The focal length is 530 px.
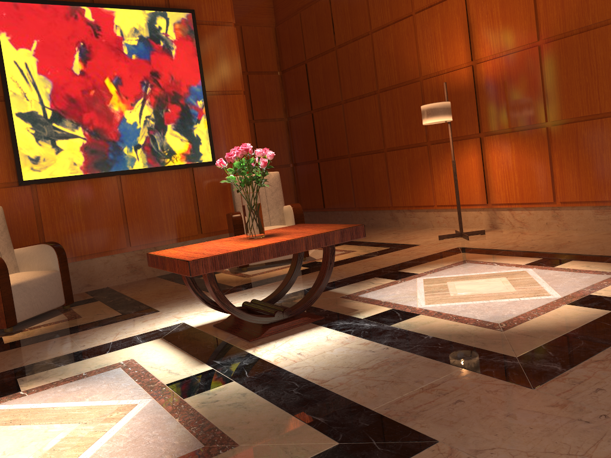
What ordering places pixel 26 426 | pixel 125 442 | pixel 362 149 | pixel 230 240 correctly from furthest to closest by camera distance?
pixel 362 149 > pixel 230 240 > pixel 26 426 > pixel 125 442

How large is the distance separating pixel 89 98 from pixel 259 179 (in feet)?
9.46

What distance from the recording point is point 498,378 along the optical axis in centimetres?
208

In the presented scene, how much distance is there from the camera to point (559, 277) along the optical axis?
3508mm

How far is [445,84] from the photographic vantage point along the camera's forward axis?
18.2ft

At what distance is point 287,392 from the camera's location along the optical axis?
2.22m

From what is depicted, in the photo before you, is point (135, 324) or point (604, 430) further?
point (135, 324)

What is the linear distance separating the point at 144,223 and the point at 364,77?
3.67 meters

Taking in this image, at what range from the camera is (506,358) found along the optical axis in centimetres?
227

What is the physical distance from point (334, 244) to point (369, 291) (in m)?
0.77

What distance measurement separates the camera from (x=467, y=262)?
4.34 metres

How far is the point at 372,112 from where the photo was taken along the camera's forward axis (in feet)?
24.1

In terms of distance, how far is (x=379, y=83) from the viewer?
7143mm

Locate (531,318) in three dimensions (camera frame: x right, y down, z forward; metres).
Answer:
(1.17, 0.58, 2.74)

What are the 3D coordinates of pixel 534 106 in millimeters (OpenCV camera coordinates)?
(2304, -1022, 5324)

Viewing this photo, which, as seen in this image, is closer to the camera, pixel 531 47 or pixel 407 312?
pixel 407 312

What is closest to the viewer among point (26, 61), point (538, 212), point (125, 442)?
point (125, 442)

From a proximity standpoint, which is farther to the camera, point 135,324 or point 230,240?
point 135,324

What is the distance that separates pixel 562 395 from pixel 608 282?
5.40 ft

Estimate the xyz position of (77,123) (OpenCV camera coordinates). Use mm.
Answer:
(-2250, -836, 5212)

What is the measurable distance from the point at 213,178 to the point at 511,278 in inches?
140

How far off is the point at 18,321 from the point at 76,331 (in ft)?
2.07

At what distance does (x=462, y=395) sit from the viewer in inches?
78.0
